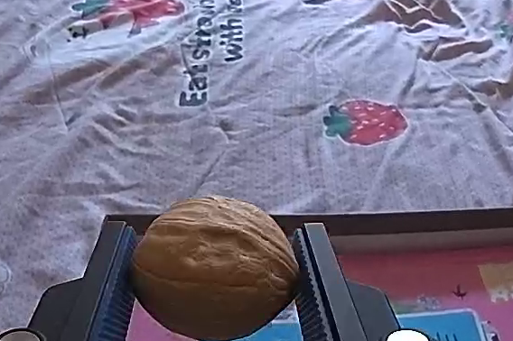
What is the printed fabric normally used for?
It is normally used for covering a surface such as a bed.
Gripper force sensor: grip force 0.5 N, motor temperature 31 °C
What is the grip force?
The grip force is 0.5 N.
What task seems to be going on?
The gripper seems to be picking up or moving a walnut.
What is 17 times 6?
17 times 6 is 102.
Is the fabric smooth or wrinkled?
The fabric is wrinkled.
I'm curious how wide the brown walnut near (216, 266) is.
32 millimetres
